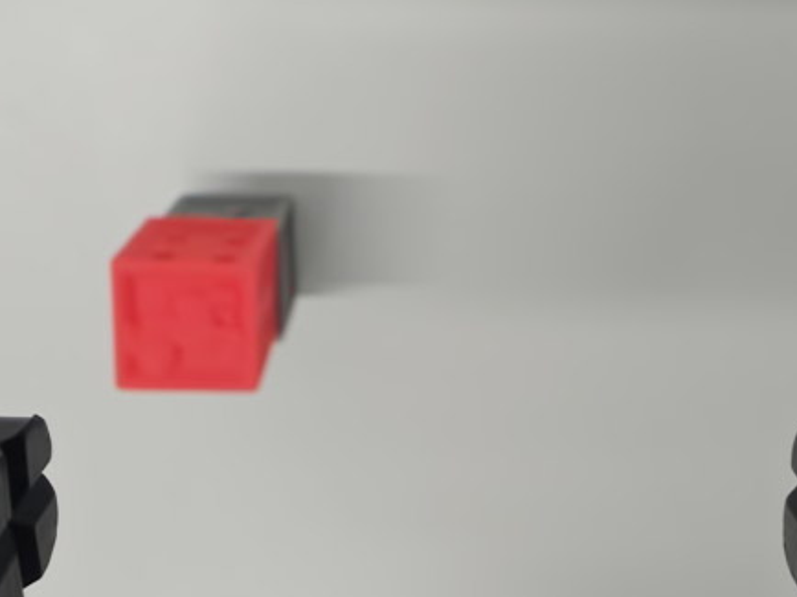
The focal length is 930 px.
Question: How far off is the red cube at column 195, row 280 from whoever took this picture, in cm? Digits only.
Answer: 35.4

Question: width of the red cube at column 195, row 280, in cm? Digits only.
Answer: 6.4

